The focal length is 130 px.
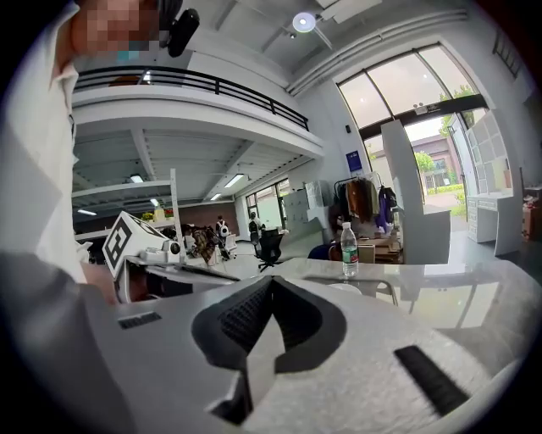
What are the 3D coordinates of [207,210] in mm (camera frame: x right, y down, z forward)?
(-2992, -42, 5398)

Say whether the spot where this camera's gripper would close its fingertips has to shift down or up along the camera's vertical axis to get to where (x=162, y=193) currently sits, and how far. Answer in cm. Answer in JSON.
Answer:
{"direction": "up", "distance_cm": 29.6}

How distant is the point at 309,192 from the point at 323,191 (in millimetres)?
357

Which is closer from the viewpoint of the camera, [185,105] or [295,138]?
[185,105]

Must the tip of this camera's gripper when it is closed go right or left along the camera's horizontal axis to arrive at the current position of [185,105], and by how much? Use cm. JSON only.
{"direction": "left", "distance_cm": 109.3}

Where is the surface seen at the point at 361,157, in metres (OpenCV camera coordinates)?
(2.064, -1.272, 2.504)

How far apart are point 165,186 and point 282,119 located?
229.3cm

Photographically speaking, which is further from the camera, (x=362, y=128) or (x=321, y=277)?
(x=362, y=128)

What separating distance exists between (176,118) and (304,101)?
3.986 meters

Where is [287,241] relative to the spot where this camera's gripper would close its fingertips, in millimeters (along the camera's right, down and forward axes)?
(449, 848, 3692)

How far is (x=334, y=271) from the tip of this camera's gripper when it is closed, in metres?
0.578

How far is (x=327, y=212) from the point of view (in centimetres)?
287.4

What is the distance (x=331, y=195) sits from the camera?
314.0 cm

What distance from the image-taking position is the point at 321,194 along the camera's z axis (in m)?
2.968

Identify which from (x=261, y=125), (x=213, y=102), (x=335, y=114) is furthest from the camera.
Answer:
(x=335, y=114)

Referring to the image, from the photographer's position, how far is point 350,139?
261.7 cm

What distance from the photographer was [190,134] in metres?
1.791

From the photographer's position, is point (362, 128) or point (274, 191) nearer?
point (362, 128)

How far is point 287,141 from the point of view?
7.592ft

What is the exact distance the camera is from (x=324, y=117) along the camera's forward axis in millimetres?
2973

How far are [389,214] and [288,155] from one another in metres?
2.969

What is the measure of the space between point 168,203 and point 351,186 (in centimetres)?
674.4

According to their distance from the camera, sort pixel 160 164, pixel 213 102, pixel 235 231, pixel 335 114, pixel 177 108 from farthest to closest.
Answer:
1. pixel 235 231
2. pixel 335 114
3. pixel 160 164
4. pixel 213 102
5. pixel 177 108

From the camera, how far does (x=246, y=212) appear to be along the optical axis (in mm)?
5583

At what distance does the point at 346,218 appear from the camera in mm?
2520

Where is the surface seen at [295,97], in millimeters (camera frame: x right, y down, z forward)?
(746, -3867, 3411)

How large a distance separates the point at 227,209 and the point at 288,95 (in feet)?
16.916
